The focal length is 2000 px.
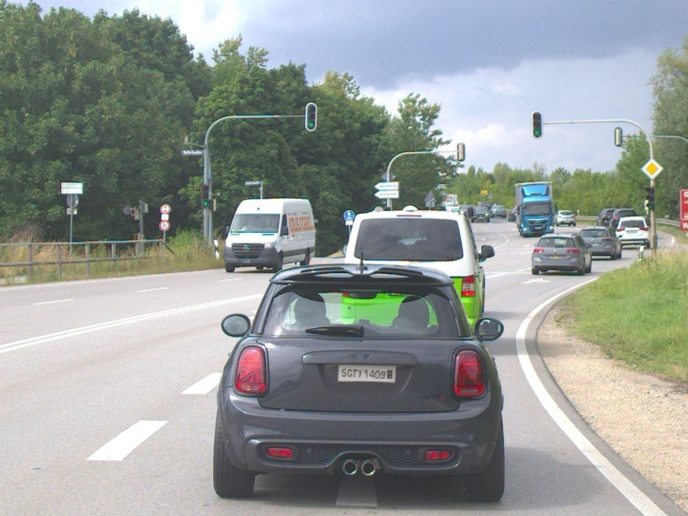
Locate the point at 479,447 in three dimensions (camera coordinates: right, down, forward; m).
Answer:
(0.75, 1.05, 11.15)

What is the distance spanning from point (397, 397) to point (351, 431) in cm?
44

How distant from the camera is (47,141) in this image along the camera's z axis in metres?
77.2

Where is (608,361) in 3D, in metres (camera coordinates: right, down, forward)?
(3.41, 1.33, 25.92)

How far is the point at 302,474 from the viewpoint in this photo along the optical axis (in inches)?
443

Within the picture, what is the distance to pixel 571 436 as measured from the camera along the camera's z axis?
16104 mm

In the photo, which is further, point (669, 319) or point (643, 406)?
point (669, 319)

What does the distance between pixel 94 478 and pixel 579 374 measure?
1183 cm

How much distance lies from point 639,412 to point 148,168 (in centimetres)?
6132

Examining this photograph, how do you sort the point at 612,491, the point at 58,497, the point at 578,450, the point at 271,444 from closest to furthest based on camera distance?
the point at 271,444, the point at 58,497, the point at 612,491, the point at 578,450

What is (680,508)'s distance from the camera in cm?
1182

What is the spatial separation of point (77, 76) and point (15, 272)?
2224 cm

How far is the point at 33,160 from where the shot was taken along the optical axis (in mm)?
78013

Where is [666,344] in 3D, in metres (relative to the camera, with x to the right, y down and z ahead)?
(4.67, 1.24, 29.10)

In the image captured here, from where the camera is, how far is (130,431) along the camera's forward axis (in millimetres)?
16072

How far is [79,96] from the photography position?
7777 cm

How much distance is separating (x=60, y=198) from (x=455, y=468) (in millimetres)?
66650

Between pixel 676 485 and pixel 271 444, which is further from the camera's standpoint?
pixel 676 485

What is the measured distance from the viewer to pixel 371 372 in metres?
11.2

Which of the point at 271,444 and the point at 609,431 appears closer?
the point at 271,444

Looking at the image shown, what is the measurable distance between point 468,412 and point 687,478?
3416mm

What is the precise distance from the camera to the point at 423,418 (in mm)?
11212

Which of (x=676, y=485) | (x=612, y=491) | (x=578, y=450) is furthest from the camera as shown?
(x=578, y=450)
